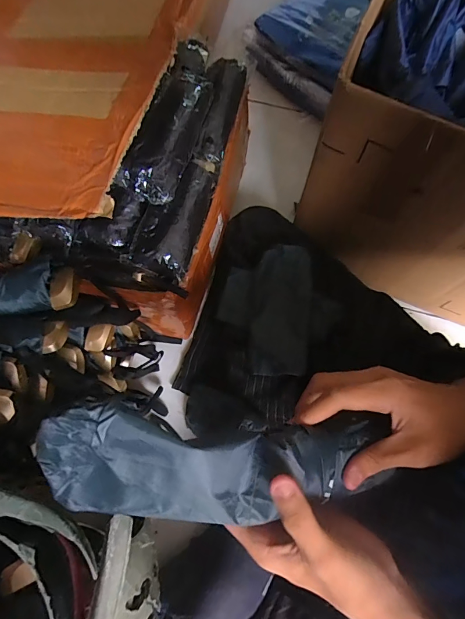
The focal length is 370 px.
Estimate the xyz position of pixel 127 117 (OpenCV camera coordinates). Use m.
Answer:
(-0.095, -0.174, 0.332)

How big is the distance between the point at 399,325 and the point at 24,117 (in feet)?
1.641

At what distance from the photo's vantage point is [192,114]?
470 millimetres

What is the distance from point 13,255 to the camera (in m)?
0.459

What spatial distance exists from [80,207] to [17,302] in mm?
172

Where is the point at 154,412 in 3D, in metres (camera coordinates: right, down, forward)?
(-0.123, 0.162, 0.576)

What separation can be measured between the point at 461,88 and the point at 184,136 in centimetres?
36.1

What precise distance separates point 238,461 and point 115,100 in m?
0.335

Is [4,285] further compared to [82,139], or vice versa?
[4,285]

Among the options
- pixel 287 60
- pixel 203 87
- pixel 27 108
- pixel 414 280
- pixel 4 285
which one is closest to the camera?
pixel 27 108

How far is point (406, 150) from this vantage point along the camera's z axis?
1.248ft

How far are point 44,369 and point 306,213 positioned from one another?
1.310ft

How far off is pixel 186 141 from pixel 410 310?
470 millimetres

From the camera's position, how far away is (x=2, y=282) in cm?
41.4

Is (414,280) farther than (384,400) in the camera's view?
Yes

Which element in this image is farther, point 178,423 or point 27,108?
point 178,423

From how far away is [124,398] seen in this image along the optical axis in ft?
1.692

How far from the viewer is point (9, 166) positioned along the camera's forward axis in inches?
13.77

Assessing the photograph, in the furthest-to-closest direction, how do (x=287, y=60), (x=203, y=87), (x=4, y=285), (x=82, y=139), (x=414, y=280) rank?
(x=287, y=60)
(x=414, y=280)
(x=203, y=87)
(x=4, y=285)
(x=82, y=139)

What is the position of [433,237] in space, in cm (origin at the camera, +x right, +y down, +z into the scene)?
(25.4, -9.1, 46.4)

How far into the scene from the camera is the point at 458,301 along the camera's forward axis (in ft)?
1.875

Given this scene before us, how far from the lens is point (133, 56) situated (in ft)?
1.209

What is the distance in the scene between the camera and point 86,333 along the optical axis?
446 mm
